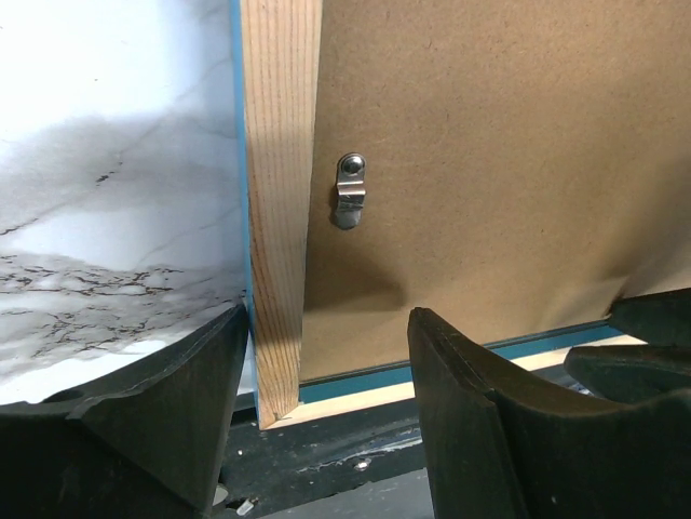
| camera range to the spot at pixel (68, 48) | 8 cm. |
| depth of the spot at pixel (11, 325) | 12 cm. |
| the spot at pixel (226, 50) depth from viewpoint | 9 cm. |
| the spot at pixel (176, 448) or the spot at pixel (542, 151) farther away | The spot at pixel (542, 151). |
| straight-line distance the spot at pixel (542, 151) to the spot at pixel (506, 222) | 3 cm. |
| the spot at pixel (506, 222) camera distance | 14 cm. |
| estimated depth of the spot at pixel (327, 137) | 11 cm. |
